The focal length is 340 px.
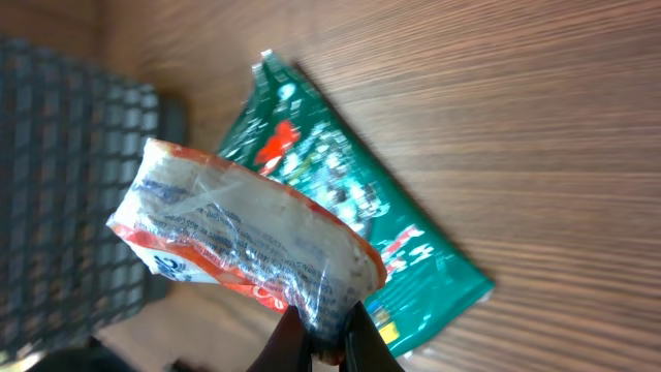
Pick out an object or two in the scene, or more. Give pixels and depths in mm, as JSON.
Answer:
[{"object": "small packet", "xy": [238, 243], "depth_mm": 84}]

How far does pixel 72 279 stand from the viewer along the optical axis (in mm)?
405

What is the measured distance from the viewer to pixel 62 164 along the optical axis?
14.87 inches

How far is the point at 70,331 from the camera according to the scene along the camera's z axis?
410 millimetres

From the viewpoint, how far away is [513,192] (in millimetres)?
222

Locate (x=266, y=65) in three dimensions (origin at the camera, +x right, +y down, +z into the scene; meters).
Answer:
(-0.063, -0.125, 0.351)

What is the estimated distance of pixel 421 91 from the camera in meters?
0.26

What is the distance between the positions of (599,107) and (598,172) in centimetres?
3.8

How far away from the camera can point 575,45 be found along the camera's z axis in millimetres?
203

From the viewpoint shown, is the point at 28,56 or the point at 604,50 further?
the point at 28,56

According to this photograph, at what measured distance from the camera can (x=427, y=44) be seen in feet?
0.86

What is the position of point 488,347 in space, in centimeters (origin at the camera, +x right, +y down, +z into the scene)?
(11.1, 11.2, 22.9)

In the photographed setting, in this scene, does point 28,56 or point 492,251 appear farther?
point 28,56

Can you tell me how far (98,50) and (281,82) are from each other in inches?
25.80

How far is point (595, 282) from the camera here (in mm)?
193

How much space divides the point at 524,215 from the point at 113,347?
0.76 meters

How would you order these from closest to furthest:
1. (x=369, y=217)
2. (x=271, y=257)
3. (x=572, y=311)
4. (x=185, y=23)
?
(x=271, y=257) → (x=572, y=311) → (x=369, y=217) → (x=185, y=23)

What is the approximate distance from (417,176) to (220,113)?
0.29 meters
